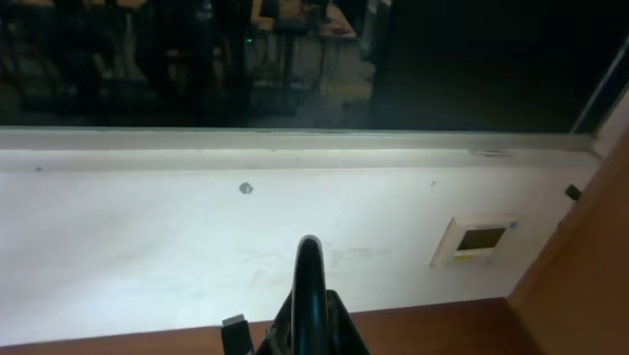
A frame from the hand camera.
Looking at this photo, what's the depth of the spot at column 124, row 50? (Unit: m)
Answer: 0.419 m
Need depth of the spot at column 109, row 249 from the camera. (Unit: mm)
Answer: 513 mm
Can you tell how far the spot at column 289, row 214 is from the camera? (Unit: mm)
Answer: 533 mm
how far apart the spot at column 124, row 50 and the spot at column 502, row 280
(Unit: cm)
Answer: 79.3 cm
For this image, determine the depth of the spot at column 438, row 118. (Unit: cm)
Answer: 54.5 cm
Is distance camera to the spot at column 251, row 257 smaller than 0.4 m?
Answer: No
